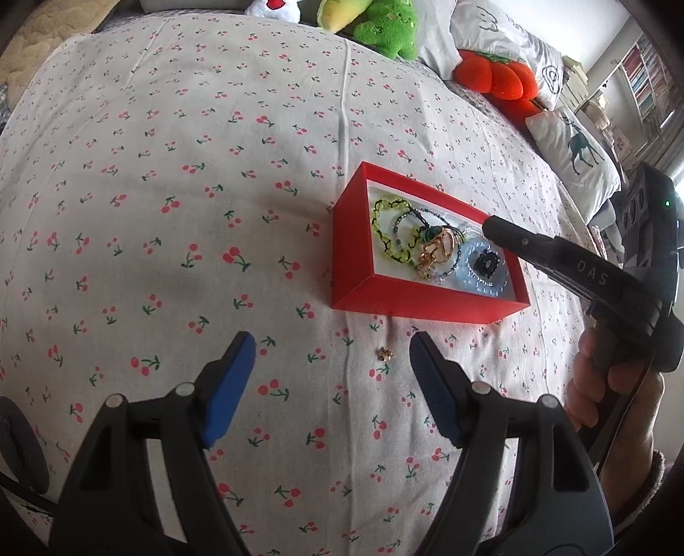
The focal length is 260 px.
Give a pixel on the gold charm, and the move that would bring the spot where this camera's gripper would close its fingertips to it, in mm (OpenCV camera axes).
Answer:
(436, 250), offset (80, -49, 56)

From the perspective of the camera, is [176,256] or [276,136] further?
[276,136]

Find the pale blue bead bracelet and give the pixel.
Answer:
[485, 278]

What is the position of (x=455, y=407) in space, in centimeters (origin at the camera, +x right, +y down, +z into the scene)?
(3.8, 4.2, 6.6)

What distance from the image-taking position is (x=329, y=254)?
0.19 m

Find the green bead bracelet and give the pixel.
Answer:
(384,231)

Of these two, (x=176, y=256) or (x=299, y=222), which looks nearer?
(x=176, y=256)

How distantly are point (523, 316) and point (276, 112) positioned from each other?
367 millimetres

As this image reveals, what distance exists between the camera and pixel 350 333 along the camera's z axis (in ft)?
0.58

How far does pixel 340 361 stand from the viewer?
165mm

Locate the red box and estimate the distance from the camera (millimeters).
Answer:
[420,305], 175 millimeters

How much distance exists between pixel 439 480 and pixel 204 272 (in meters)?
0.23

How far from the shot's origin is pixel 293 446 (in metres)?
0.13

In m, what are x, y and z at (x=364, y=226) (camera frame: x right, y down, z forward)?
(0.020, -0.025, 0.153)

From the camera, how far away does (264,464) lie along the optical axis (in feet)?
0.39

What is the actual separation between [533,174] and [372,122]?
1.386 feet

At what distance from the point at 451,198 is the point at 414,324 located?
11.1 centimetres

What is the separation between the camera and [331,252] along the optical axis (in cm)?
19.6

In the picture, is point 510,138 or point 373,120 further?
point 510,138

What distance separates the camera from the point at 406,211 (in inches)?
7.68

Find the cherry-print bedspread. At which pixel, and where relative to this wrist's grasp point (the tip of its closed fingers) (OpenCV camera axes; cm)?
(171,179), offset (-12.1, -10.3, 3.5)

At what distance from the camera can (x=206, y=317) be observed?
14.2 cm
